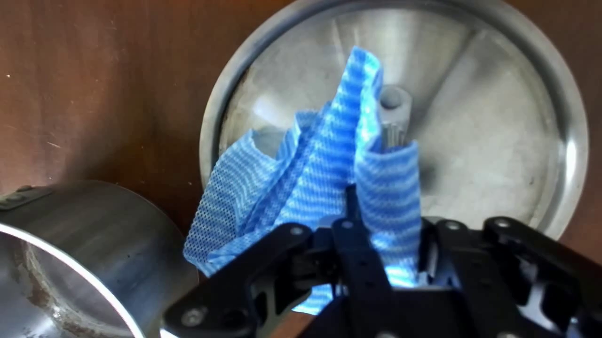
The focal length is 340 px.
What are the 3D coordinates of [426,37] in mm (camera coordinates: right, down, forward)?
(63, -69, 177)

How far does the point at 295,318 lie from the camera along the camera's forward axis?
0.12 metres

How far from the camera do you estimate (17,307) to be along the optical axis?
24.5 centimetres

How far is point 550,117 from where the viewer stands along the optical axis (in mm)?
179

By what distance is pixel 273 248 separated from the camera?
0.368ft

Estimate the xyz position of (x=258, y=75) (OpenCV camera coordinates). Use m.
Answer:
(-0.026, -0.055, 0.197)

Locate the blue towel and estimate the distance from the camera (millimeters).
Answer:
(320, 174), 161 millimeters

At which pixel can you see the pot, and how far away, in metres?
[94,225], 0.173 metres

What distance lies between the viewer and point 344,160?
0.16 metres

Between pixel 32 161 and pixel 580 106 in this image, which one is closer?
pixel 580 106

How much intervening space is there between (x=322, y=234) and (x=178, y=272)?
4.87 inches

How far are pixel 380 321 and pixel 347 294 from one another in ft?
0.05

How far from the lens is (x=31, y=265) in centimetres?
25.4

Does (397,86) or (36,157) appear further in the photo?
(36,157)

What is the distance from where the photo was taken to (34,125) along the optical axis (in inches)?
9.03

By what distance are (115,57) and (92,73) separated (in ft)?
0.07

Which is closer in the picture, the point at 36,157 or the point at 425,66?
the point at 425,66

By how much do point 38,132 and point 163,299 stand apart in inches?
5.77

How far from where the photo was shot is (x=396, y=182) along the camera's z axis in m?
0.13
